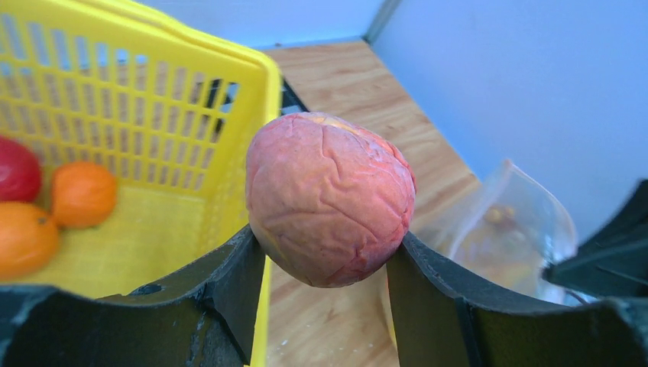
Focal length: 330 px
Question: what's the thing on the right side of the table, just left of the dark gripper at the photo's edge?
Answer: it's a clear, see-through plastic bag.

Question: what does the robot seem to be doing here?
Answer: it seems to be moving fruit-like items between a container and a bag.

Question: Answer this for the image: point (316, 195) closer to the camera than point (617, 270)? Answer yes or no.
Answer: yes

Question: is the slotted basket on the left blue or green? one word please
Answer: yellow

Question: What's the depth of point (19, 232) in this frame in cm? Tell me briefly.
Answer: The depth at point (19, 232) is 29.9 centimetres.

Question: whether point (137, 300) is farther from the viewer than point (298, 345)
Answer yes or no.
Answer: no

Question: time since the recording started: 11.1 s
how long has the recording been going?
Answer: 11.1 seconds

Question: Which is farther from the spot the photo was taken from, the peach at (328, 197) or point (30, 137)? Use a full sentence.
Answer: For the peach at (328, 197) versus point (30, 137), the deeper object is point (30, 137).

